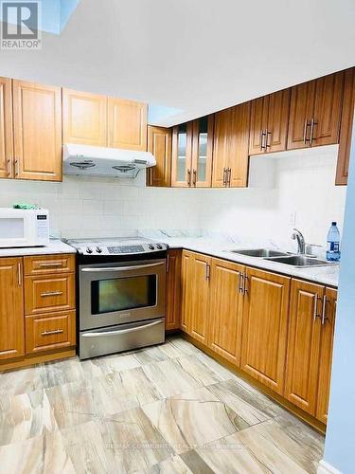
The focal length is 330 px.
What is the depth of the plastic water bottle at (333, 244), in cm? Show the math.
Opposite edges: (333, 221), (333, 261)
Real size ≈ 29.4 cm
Apparent size = 261 - 221 = 40 px
Depth = focal length × real size / apparent size = 330 × 29.4 / 40 = 242.6 cm
